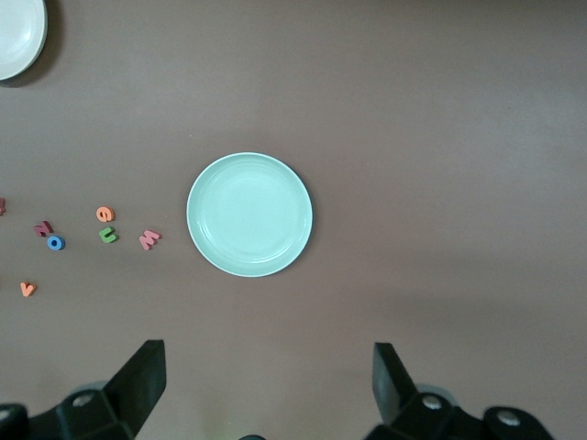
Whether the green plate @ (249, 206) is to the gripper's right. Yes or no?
no
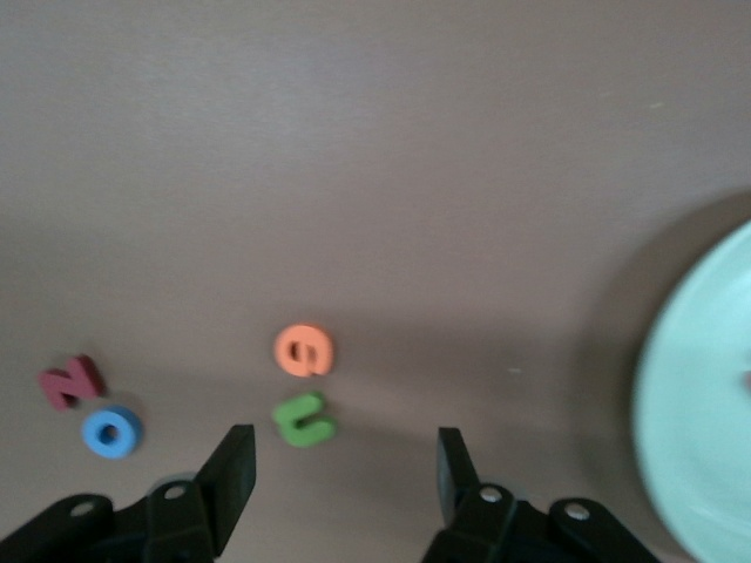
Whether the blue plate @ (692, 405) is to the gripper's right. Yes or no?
yes
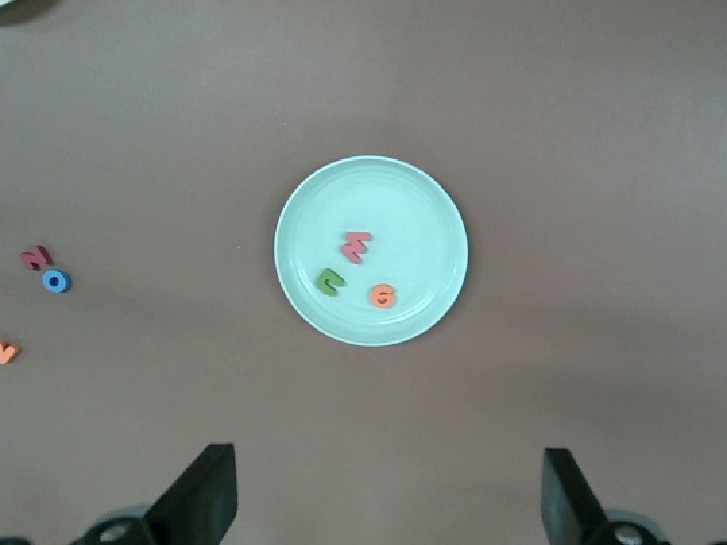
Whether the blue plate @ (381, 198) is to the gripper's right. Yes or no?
no
